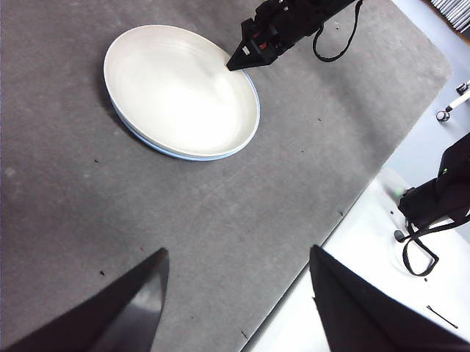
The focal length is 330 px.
| the white plate est. width | 20.9 centimeters |
| range to the white plate | 45.1 centimeters |
